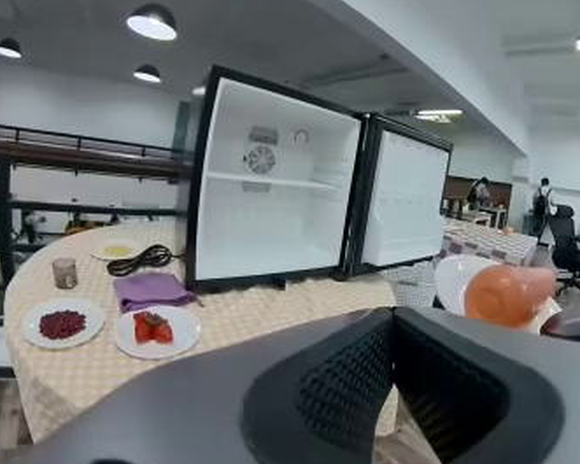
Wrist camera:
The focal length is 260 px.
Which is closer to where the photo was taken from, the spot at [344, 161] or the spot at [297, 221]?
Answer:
the spot at [344, 161]
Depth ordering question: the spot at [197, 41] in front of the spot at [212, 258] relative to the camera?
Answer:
no
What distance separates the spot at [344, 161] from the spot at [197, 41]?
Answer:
368.0 centimetres
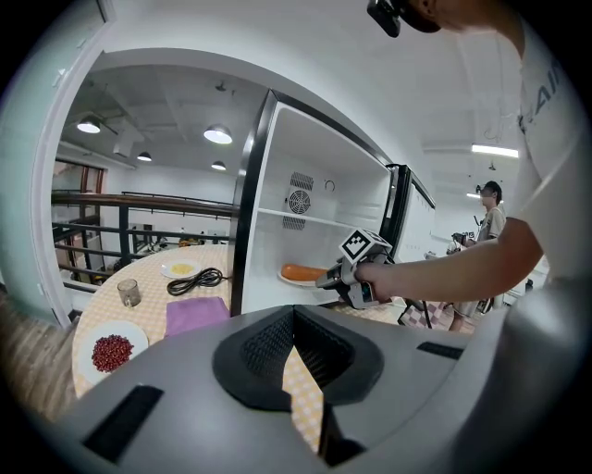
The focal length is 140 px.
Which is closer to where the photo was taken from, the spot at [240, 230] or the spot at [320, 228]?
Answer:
the spot at [240, 230]
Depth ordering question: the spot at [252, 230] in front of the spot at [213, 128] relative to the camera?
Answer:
yes
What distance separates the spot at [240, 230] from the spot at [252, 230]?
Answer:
1.8 centimetres
